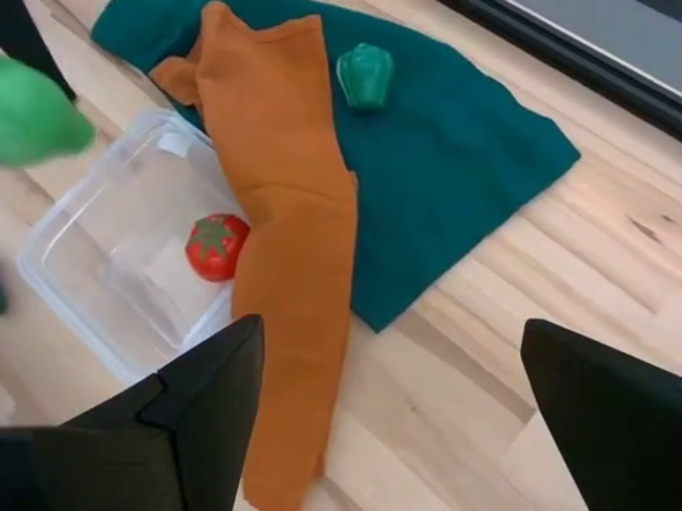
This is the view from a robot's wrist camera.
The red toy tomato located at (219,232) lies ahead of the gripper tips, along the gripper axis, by 24 centimeters.
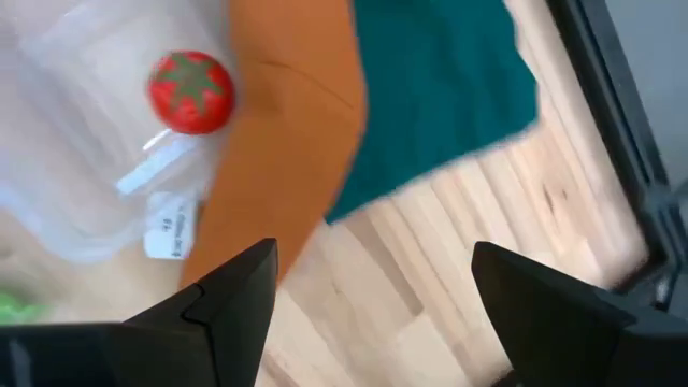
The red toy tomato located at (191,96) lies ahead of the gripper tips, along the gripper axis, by 13 centimeters.
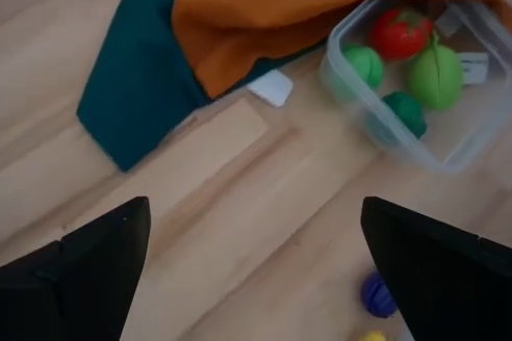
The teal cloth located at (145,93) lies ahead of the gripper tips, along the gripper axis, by 21 centimeters.
